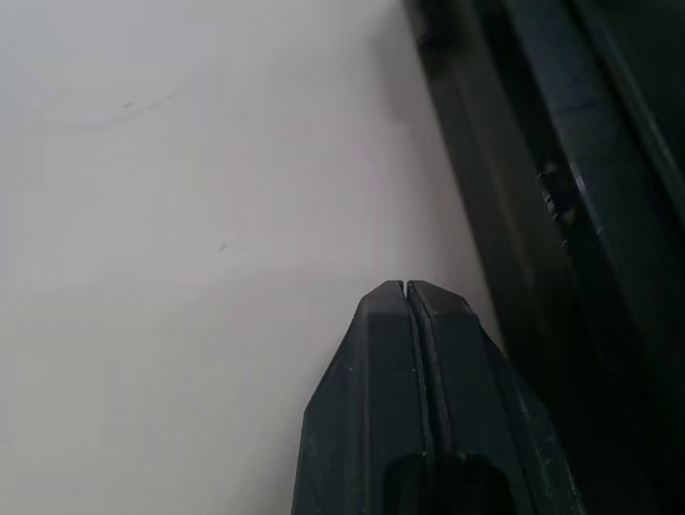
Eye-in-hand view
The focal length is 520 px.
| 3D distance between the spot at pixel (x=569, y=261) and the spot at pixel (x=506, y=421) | 3.1 cm |
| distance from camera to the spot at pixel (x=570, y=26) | 9.4 cm |
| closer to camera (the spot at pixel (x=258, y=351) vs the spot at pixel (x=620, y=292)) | the spot at pixel (x=620, y=292) |
